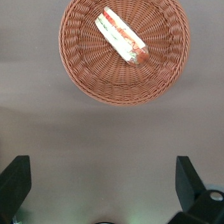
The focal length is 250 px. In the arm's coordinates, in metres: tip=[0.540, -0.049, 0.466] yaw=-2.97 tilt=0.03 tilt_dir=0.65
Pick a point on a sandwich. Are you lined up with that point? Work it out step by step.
Sandwich: at (121, 35)
Going straight down, the gripper lands at: (123, 68)
Error right in the image: about -0.002 m
Error up in the image: about 0.078 m
Image right, in the arm's axes = (cos(yaw), sin(yaw)) = (cos(-2.97), sin(-2.97)) = (-0.985, -0.171)
Image up, in the arm's axes = (-sin(yaw), cos(yaw)) = (0.171, -0.985)
Move = error right * image right + error up * image up = -0.002 * (-0.985, -0.171) + 0.078 * (0.171, -0.985) = (0.015, -0.076) m
Goal = tip + move = (0.540, -0.049) + (0.015, -0.076) = (0.555, -0.125) m
Length of the move = sqrt(0.015^2 + (-0.076)^2) = 0.077 m
Lined up (within 0.02 m)? 0.077 >= 0.02, so no
